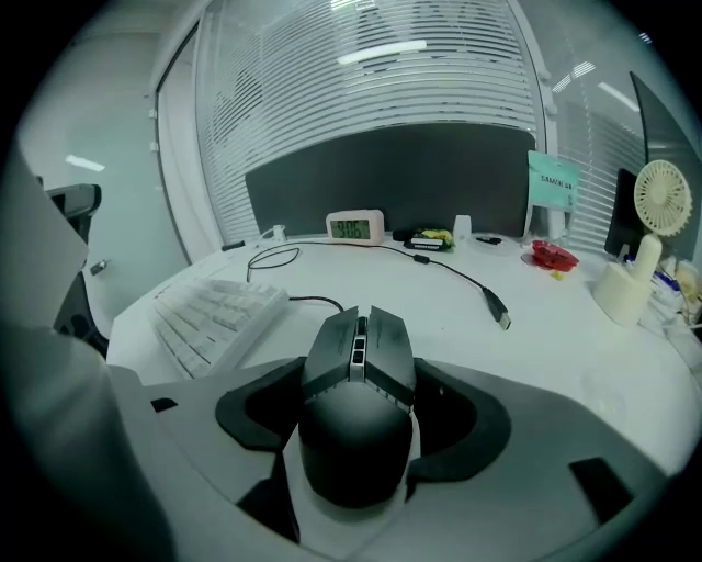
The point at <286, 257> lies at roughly 37.9 cm from the camera.
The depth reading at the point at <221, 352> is 11.1 cm.
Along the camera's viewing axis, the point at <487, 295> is 15.8 cm out.
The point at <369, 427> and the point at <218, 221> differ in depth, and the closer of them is the point at <369, 427>.
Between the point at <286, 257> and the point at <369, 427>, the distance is 37.9 cm.
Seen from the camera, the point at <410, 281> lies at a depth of 22.2 cm.
